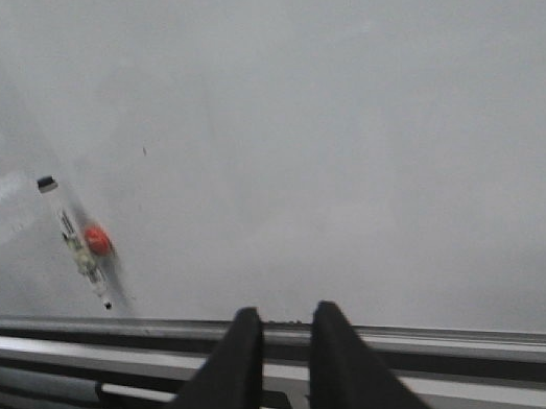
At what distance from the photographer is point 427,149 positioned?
0.889 ft

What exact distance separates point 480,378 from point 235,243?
0.192 meters

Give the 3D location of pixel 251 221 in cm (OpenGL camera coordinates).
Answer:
(-1.5, -1.2, -36.1)

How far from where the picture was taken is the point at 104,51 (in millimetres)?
348

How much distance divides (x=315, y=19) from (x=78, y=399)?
0.588 m

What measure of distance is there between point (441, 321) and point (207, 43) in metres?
0.226

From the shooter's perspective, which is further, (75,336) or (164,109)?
(75,336)

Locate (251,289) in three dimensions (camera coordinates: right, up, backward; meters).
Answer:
(-0.017, -0.066, -0.398)

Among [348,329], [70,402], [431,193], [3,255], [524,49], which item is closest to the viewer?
[348,329]

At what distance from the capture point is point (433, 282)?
0.312 m

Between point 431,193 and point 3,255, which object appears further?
point 3,255

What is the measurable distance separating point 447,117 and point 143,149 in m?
0.219

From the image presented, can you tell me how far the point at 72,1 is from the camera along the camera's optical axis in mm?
340

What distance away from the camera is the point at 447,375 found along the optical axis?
13.89 inches

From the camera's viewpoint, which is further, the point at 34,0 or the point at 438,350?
the point at 34,0

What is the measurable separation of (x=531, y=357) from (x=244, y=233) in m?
0.200

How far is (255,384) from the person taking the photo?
92 millimetres

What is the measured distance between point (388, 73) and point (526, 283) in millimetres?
140

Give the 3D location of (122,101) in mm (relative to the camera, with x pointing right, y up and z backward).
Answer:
(-105, 72, -363)

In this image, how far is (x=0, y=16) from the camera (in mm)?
381

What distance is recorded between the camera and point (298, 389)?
42.7 centimetres

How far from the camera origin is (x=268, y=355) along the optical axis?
435 millimetres

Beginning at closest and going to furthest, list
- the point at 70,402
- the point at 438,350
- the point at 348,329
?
the point at 348,329 → the point at 438,350 → the point at 70,402
